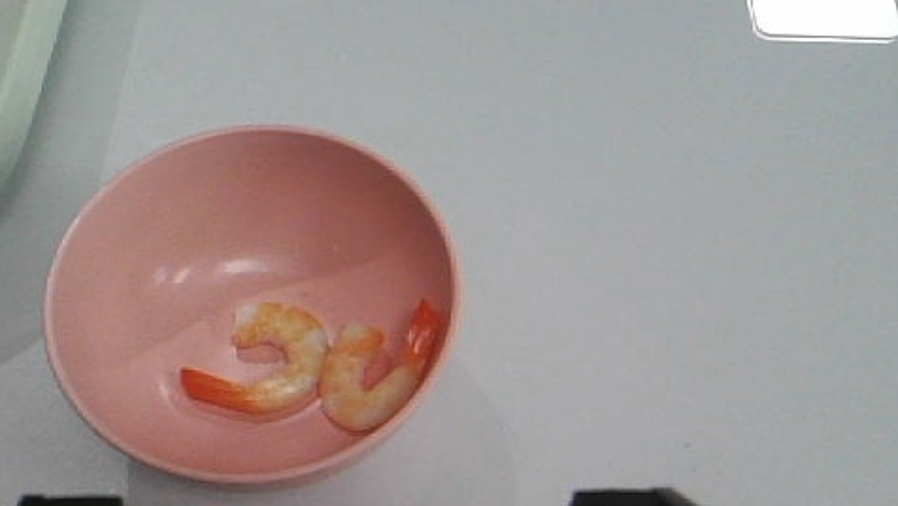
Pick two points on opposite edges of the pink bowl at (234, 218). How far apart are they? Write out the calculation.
True size ≈ 13.2 cm
Opposite edges: (46, 304), (457, 304)
Apparent size = 457 - 46 = 411 px
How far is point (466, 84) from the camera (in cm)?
42.0
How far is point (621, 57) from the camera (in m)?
0.425
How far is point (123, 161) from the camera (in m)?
0.404
